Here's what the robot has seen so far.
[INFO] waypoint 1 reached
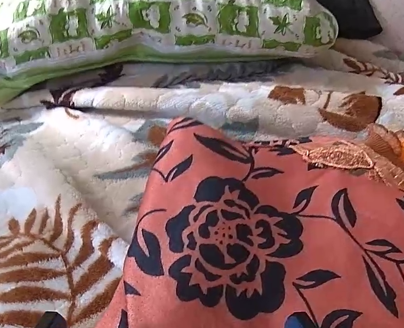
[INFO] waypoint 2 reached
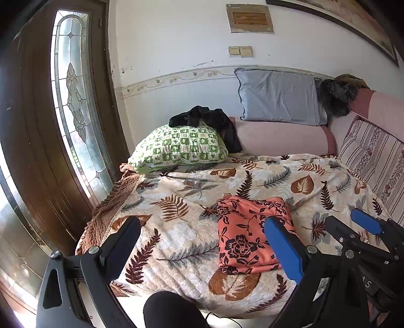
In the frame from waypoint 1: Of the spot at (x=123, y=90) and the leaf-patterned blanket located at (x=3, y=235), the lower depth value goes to the leaf-patterned blanket located at (x=3, y=235).
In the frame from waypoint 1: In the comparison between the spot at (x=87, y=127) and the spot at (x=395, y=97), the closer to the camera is the spot at (x=87, y=127).
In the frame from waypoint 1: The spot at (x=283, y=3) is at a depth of 12.9 in.
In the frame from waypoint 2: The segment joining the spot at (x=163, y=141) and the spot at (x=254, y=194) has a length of 20.4 in.
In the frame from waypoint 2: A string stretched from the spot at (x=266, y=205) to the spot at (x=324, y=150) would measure 27.2 in.
